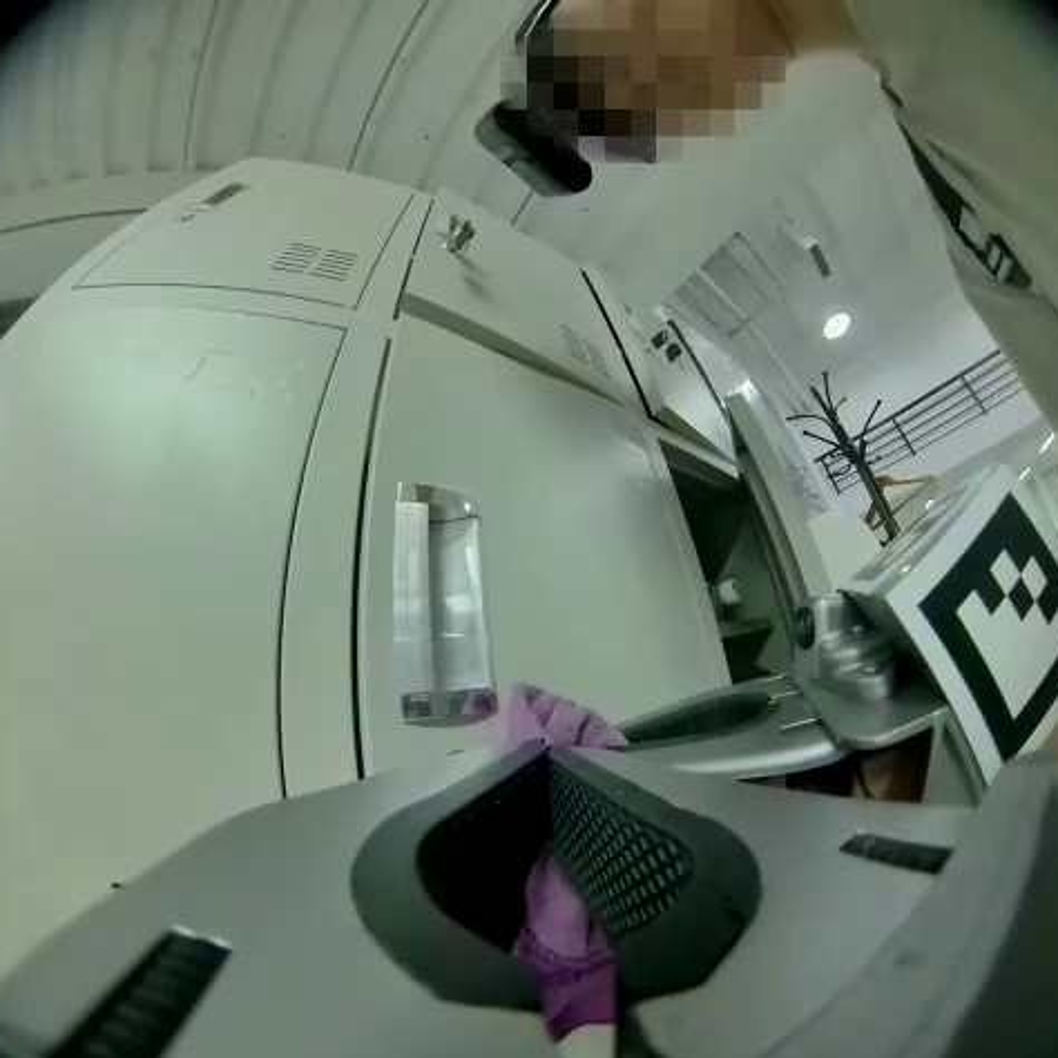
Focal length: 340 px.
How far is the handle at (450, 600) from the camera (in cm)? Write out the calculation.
True span ~ 4.0 cm
Edge pixels: (393, 606), (482, 598)
Span in pixels = sqrt((482 - 393)**2 + (606 - 598)**2) = 89 px
Depth = focal length * true span / span in pixels = 340 * 4.0 / 89 = 15.3 cm
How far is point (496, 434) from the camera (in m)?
0.20
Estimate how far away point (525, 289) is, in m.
0.32
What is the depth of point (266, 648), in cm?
11.1
